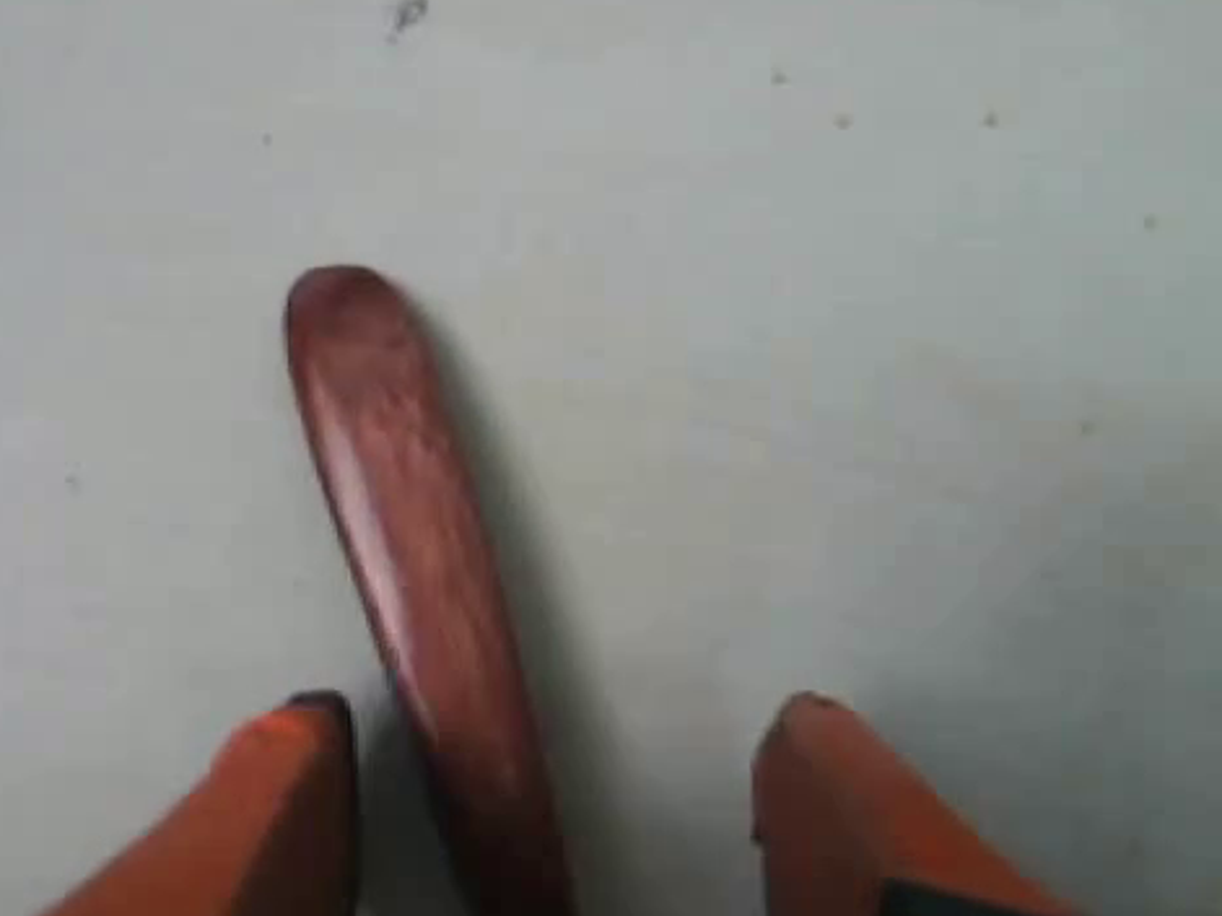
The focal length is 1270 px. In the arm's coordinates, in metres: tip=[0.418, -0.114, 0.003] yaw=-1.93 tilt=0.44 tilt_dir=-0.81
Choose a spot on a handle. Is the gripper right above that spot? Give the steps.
Handle: at (421, 559)
Where the gripper would land: (570, 779)
Error right in the image ≈ -0.014 m
Error up in the image ≈ 0.021 m
Image right, in the arm's axes = (cos(yaw), sin(yaw)) = (cos(-1.93), sin(-1.93)) = (-0.352, -0.936)
Image up, in the arm's axes = (-sin(yaw), cos(yaw)) = (0.936, -0.352)
Move = error right × image right + error up × image up = -0.014 × (-0.352, -0.936) + 0.021 × (0.936, -0.352) = (0.025, 0.006) m
New position = tip + move = (0.418, -0.114) + (0.025, 0.006) = (0.443, -0.108) m
Length of the move = √(0.025² + 0.006²) = 0.026 m
Lined up (within 0.02 m)? 0.026 ≥ 0.02, so no
